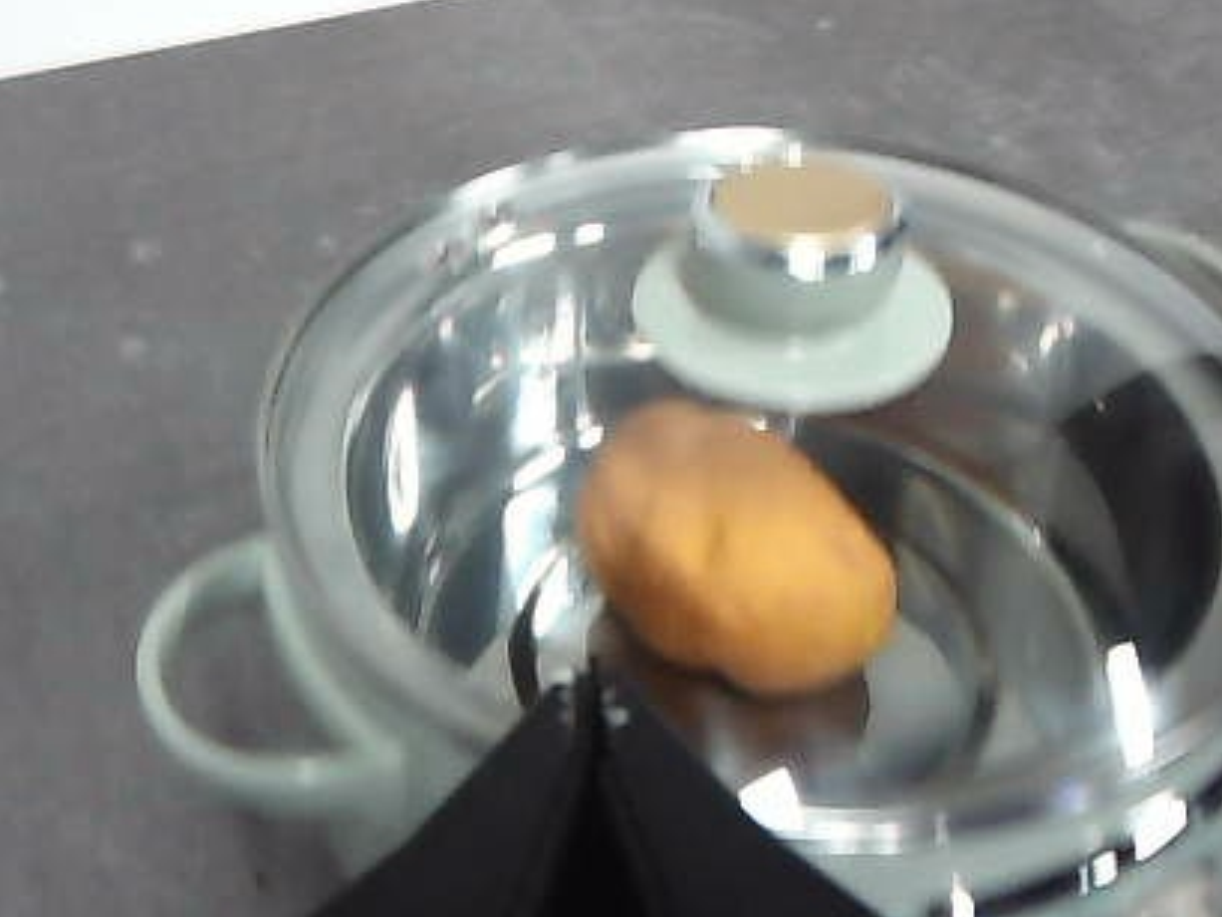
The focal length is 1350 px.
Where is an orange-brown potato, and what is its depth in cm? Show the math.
Location: (739, 542)
Edges: (608, 434), (850, 677)
Size in the image = √((850 − 608)² + (677 − 434)²) = 343 px
Physical size ≈ 8.4 cm
Distance from the camera = focal length × physical size / size in the image = 1350 × 8.4 / 343 = 33.1 cm
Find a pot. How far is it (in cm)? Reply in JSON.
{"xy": [1017, 592], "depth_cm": 39.5}
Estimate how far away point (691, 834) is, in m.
0.10
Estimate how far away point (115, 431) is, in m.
0.55
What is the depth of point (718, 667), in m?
0.33
